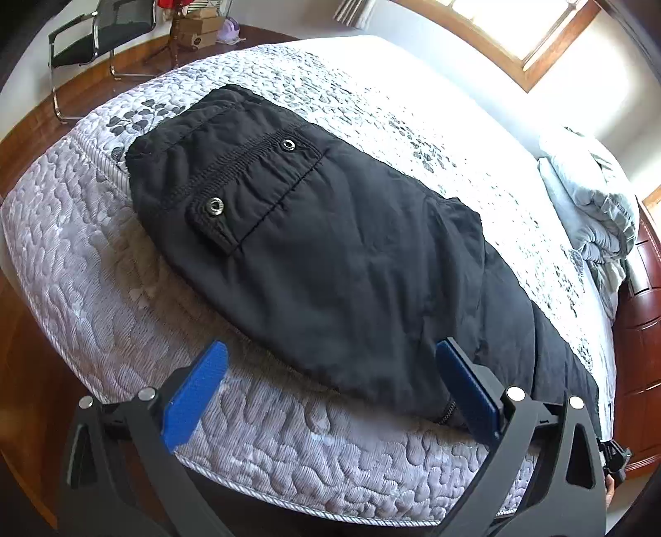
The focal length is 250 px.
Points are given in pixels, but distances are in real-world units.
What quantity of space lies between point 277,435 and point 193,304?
0.115 meters

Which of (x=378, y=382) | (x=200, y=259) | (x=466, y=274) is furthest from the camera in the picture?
(x=466, y=274)

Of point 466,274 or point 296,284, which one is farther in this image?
point 466,274

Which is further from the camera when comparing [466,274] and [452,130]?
[452,130]

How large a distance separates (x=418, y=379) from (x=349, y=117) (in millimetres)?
420

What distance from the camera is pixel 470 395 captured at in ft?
0.246

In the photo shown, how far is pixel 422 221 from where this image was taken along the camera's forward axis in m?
0.237

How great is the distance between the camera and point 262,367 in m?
0.170

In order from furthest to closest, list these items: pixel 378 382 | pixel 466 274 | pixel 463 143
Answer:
pixel 463 143 → pixel 466 274 → pixel 378 382

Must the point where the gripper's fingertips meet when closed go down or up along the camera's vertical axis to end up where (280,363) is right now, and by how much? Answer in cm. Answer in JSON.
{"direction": "down", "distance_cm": 3.4}

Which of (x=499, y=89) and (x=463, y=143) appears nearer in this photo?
(x=463, y=143)

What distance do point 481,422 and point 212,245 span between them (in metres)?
0.159

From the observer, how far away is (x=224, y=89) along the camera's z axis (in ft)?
0.627

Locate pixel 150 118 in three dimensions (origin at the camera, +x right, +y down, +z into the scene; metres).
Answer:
(-0.221, -0.186, 0.208)

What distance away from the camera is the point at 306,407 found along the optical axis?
0.169 meters

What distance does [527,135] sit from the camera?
52.10 inches

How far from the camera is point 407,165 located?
0.387 m

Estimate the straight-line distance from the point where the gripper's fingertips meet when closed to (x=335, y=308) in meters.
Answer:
0.041

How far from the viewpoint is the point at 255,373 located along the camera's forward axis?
166 mm

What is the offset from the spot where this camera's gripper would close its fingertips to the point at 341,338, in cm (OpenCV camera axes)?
(0.7, 1.0, 3.6)

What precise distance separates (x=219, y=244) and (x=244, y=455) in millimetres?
148

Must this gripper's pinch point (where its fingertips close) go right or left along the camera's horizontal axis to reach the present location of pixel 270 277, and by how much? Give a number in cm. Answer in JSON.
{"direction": "left", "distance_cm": 3.6}

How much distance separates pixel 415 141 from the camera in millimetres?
449

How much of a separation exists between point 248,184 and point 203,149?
0.045 m

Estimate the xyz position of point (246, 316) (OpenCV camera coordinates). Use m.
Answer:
(-0.049, 0.026, 0.139)

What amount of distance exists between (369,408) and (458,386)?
0.120 m

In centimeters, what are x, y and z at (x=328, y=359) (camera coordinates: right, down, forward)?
(-0.2, 5.7, 15.7)
